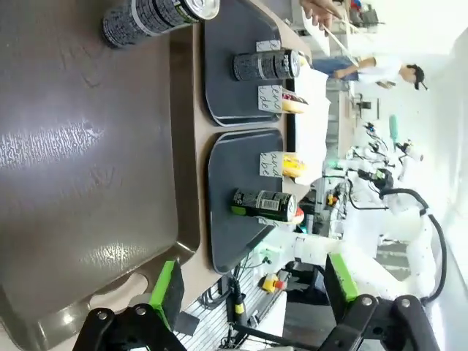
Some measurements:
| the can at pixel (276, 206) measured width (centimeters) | 4.6 |
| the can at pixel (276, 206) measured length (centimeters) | 11.8 |
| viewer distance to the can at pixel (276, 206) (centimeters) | 43.8 |
